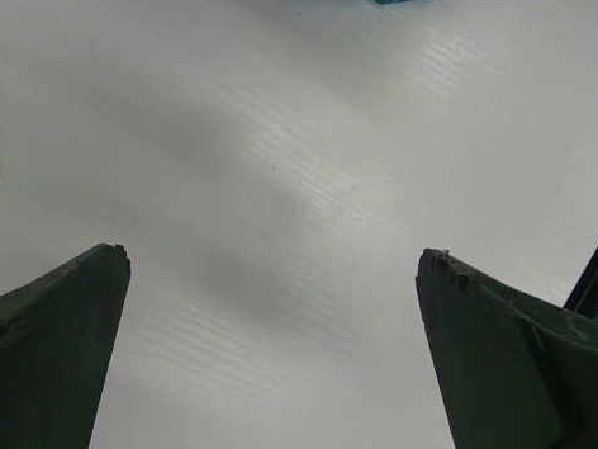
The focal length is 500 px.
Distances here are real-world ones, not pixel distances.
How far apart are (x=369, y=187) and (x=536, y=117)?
0.095 m

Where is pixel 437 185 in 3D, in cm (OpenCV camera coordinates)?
(7.0, -2.0, 25.2)

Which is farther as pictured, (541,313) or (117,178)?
(117,178)

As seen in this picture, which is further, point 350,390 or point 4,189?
point 350,390

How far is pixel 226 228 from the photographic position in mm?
237

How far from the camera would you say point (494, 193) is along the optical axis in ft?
0.847

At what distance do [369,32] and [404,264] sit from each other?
11.6cm

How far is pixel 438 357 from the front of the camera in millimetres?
133

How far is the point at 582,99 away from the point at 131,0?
0.230 metres

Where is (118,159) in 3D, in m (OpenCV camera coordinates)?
(-0.083, -0.030, 0.223)

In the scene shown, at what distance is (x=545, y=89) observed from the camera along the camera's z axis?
0.254 metres

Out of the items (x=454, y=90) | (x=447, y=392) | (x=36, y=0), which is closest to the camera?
(x=447, y=392)

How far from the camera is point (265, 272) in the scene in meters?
0.243

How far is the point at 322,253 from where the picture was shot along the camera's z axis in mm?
247

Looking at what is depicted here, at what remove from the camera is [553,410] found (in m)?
0.080

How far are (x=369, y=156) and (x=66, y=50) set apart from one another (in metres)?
0.147

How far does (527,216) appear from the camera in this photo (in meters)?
0.264

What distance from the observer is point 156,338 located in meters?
0.239

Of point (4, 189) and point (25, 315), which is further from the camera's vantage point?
point (4, 189)

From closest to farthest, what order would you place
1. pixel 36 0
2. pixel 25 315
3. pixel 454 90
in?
pixel 25 315 < pixel 36 0 < pixel 454 90

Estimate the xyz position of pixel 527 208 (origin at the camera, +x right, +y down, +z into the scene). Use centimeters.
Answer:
(11.9, -0.8, 26.3)

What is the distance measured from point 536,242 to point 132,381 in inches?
8.57
